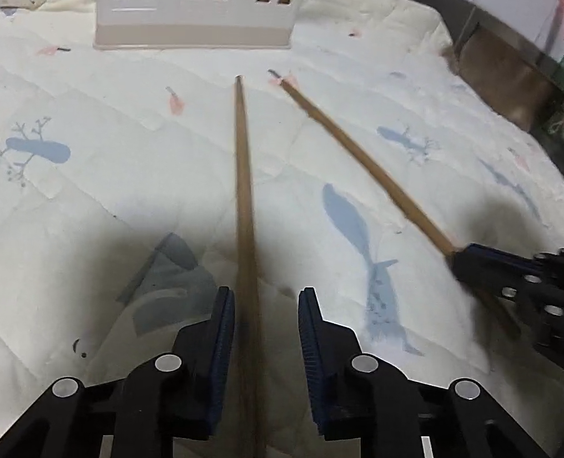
- pixel (x=195, y=276) / pixel (x=67, y=103) distance (centimetres): 15
- pixel (x=67, y=103) observed depth (centimetres): 18
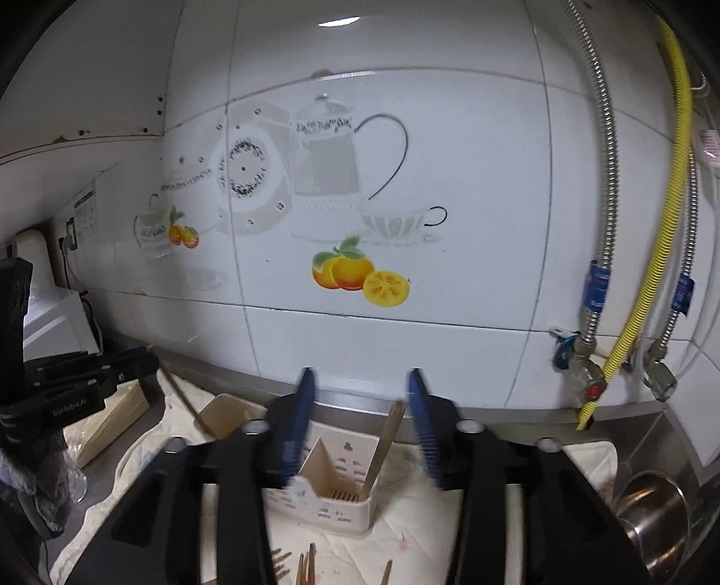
- pixel (x=166, y=216) / pixel (x=271, y=397) distance (centimetres): 29
- pixel (x=463, y=389) observed depth (centimetres): 29
